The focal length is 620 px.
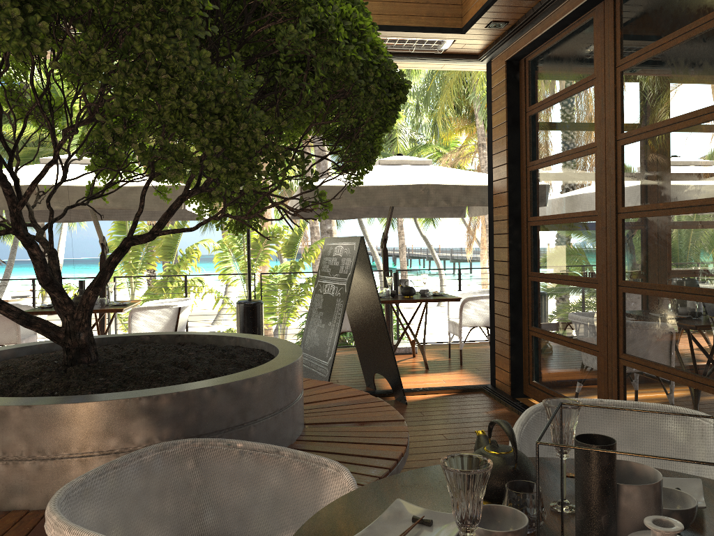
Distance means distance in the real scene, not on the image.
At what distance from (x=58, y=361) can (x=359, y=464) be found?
4.53 ft

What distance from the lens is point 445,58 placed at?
5.43 meters

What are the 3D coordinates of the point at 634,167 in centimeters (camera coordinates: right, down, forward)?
(165, -53, 367)

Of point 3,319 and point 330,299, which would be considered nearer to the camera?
point 330,299

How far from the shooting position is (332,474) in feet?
5.32

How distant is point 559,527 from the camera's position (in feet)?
4.06

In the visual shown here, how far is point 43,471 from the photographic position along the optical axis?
1.90m

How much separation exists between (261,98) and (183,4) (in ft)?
2.89

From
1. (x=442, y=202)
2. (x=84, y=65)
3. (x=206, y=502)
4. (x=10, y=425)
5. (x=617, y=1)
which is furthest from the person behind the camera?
(x=442, y=202)

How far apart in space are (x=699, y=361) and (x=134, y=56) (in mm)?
2999

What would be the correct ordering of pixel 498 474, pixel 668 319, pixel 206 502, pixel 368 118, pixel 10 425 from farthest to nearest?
pixel 668 319
pixel 368 118
pixel 10 425
pixel 206 502
pixel 498 474

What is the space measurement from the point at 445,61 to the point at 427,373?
120 inches

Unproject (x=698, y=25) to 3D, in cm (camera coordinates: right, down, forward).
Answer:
(171, -116, 311)

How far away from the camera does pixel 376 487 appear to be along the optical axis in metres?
1.46

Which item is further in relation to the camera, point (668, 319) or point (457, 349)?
point (457, 349)

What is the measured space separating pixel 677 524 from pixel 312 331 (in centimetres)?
448

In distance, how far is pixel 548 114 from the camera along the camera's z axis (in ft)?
15.6

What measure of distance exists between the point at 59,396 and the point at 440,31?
3863mm

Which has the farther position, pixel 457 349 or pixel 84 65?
pixel 457 349

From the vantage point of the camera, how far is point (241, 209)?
3.33 meters

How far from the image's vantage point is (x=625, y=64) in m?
3.73

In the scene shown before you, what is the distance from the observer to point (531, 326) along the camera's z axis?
5097 millimetres

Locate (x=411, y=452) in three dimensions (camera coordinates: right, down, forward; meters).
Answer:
(0.34, 1.24, 3.92)
